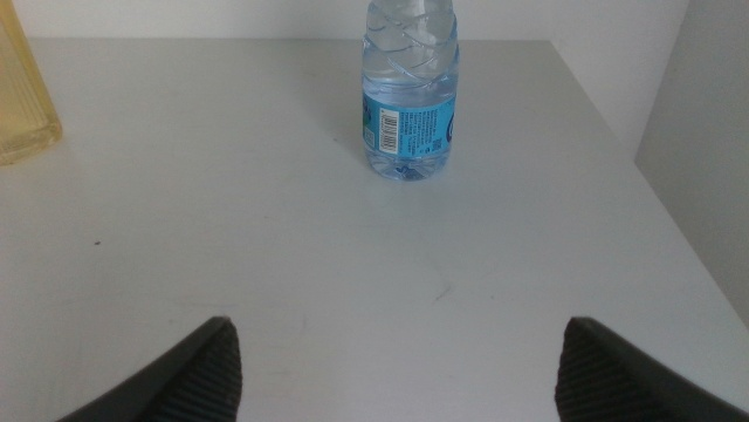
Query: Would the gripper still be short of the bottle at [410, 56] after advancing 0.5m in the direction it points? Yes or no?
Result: No
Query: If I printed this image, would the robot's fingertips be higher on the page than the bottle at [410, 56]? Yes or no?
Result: No
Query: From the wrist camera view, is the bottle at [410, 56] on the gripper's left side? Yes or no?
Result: No
